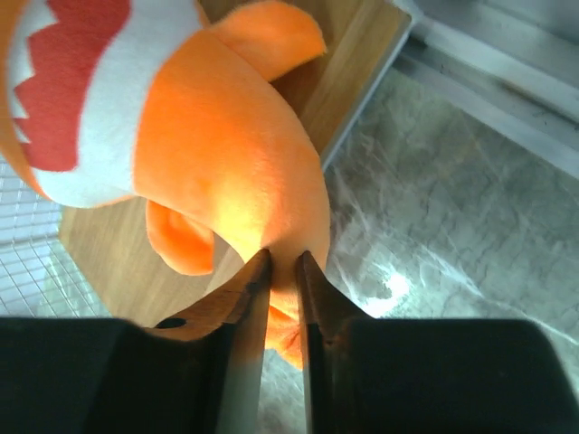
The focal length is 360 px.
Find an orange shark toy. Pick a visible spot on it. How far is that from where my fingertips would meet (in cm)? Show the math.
Where the fingertips would meet: at (283, 259), depth ≈ 14.9 cm
Orange shark toy: at (131, 97), depth ≈ 12.9 cm
Forward = object depth - fingertip depth = 12.9 - 14.9 = -2.0 cm
Right of the fingertips ≈ -5.5 cm
Down from the fingertips ≈ -6.2 cm
Straight-line distance = sqrt(forward^2 + right^2 + down^2) = sqrt((-2.0)^2 + (-5.5)^2 + (-6.2)^2) = 8.5 cm
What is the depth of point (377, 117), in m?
0.165
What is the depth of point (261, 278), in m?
0.113
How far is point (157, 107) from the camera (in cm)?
12.9
